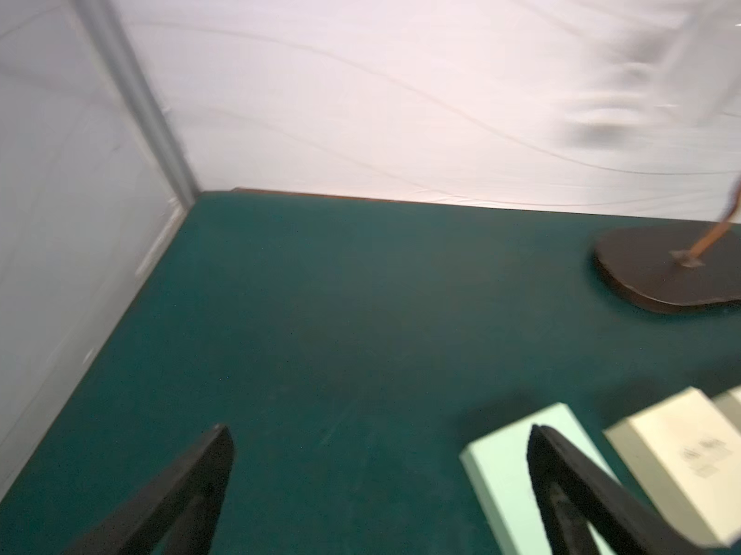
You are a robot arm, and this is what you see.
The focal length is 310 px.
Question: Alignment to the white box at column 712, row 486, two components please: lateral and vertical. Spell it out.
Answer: right by twenty-four centimetres, down by fourteen centimetres

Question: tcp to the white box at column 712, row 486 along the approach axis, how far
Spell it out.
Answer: seven centimetres

